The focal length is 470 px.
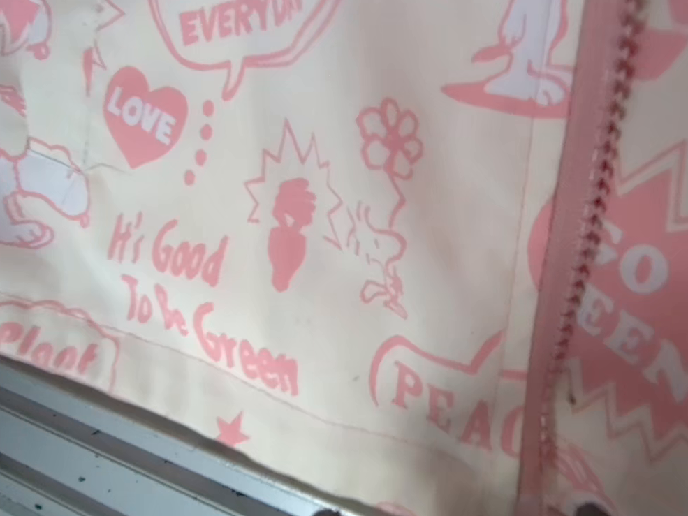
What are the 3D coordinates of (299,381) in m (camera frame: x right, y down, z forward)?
(-0.011, 0.032, 0.136)

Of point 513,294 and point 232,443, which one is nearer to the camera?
point 513,294

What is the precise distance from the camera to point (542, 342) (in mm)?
97

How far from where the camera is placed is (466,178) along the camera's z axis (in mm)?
98

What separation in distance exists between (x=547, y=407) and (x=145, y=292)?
12.5 cm

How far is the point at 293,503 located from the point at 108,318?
0.083 meters

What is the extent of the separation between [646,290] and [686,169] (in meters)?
0.023

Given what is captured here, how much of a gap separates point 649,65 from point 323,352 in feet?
0.323

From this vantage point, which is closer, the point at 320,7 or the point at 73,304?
the point at 320,7

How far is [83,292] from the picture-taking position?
0.593 ft

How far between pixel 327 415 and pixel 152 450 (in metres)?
0.084

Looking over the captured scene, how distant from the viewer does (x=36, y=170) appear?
0.594 ft

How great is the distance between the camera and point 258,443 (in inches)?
5.85

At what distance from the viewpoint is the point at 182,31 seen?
13.8 cm

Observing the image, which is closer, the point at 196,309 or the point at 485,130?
the point at 485,130

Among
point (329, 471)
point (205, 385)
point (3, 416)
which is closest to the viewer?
point (329, 471)

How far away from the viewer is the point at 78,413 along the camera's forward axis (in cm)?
20.3

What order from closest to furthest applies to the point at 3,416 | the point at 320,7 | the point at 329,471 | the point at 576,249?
the point at 576,249 → the point at 320,7 → the point at 329,471 → the point at 3,416

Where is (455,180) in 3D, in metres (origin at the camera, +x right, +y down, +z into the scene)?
(0.025, -0.016, 0.100)

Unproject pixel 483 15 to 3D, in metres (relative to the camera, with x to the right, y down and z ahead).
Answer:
(0.028, -0.045, 0.092)

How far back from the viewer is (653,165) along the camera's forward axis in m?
0.083

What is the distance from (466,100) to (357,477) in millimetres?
96

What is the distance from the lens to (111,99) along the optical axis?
0.156 meters
